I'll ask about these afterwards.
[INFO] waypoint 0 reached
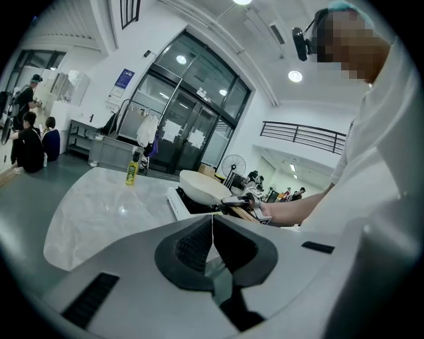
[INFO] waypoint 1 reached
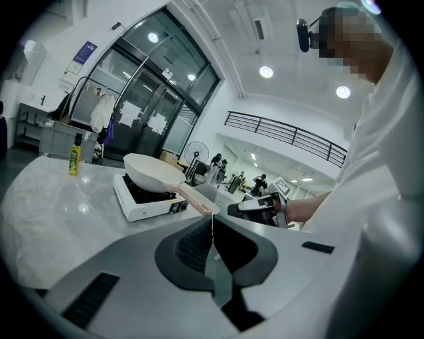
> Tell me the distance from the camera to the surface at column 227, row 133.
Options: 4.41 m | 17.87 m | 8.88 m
4.41 m
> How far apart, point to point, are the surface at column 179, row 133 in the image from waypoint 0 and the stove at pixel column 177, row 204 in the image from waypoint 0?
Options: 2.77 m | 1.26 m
2.77 m
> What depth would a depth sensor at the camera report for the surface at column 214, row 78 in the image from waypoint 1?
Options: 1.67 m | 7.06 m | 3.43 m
3.43 m
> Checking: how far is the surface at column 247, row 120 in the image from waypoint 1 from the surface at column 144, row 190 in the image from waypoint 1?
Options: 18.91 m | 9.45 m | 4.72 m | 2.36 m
4.72 m
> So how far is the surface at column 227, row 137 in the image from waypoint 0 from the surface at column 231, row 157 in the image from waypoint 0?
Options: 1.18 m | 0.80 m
1.18 m
